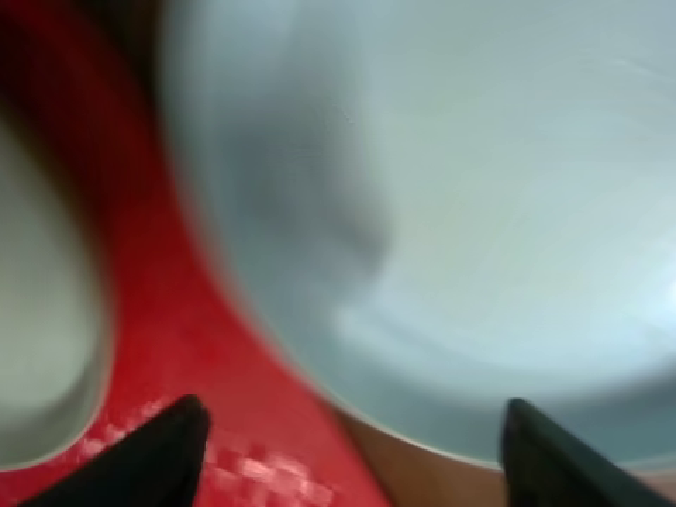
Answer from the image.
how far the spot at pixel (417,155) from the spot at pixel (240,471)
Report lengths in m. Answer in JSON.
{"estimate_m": 0.148}
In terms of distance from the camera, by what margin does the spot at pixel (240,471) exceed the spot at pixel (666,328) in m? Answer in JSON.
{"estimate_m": 0.066}
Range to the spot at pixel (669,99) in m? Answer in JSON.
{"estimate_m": 0.108}
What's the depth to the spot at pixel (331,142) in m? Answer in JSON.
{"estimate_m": 0.128}
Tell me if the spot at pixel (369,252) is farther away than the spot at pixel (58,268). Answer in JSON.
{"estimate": false}
